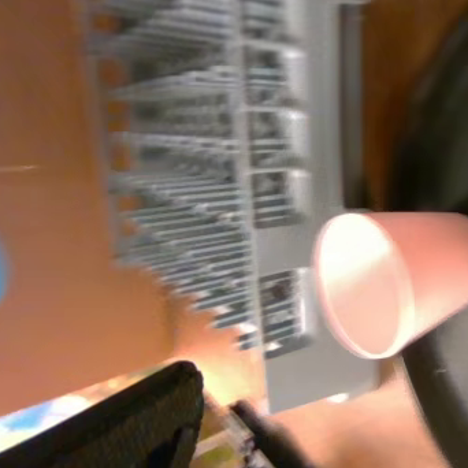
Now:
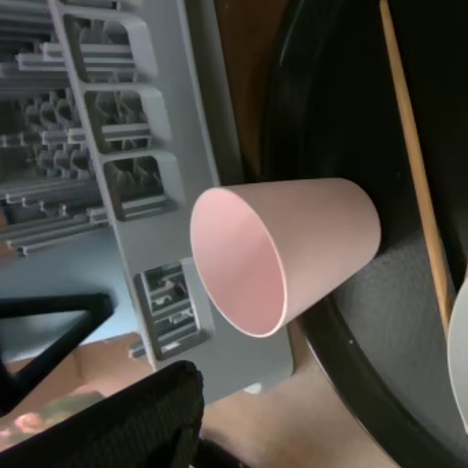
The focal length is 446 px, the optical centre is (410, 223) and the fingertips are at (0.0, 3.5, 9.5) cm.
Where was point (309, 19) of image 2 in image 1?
[452, 65]
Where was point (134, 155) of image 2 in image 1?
[277, 169]
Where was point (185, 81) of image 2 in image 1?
[329, 110]
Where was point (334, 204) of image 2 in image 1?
[457, 240]
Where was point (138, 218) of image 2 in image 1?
[270, 226]
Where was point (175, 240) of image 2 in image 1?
[298, 250]
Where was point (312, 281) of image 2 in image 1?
[425, 312]
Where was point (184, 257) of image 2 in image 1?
[301, 267]
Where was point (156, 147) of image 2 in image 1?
[295, 163]
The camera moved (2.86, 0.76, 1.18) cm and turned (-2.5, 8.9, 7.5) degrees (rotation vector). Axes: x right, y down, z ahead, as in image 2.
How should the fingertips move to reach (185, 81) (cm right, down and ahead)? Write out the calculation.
Same point in image 1: (329, 110)
Lens distortion: small
Corrected for the turn = (329, 110) rotated by (2.5, -8.9, -7.5) degrees = (237, 100)
Disparity in x = 237 - 185 = 52 px
Pixels from centre = 237 - 410 = -173 px
Depth = (focal length * move right - pixels from centre * move ahead) / disparity = (446 * 2.86 - (-173) * 1.18) / 52 = (1275.56 - (-204.14)) / 52 = 1479.7 / 52 = 28.5 cm
Right of the camera: about -14.6 cm
Down from the camera: about -9.2 cm
From the fingertips = (right, down, depth) - fingertips = (-14.6, -9.2, 28.5) - (0.0, 3.5, 9.5) = (-14.6, -12.7, 19.0) cm
Between the fingers? no
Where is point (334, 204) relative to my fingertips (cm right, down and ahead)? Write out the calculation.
Same point in image 1: (457, 240)
Lens distortion: small
Corrected for the turn = (457, 240) rotated by (2.5, -8.9, -7.5) degrees = (388, 219)
Disparity in x = 388 - 334 = 54 px
Pixels from centre = 388 - 410 = -22 px
Depth = (focal length * move right - pixels from centre * move ahead) / disparity = (446 * 2.86 - (-22) * 1.18) / 54 = (1275.56 - (-25.96)) / 54 = 1301.52 / 54 = 24.1 cm
Right of the camera = (x - centre x) * depth / focal length = (334 - 410) * 24.1 / 446 = -4.1 cm
Down from the camera = (y - centre y) * depth / focal length = (204 - 223) * 24.1 / 446 = -1.0 cm
From the fingertips = (right, down, depth) - fingertips = (-4.1, -1.0, 24.1) - (0.0, 3.5, 9.5) = (-4.1, -4.5, 14.6) cm
Between the fingers? no
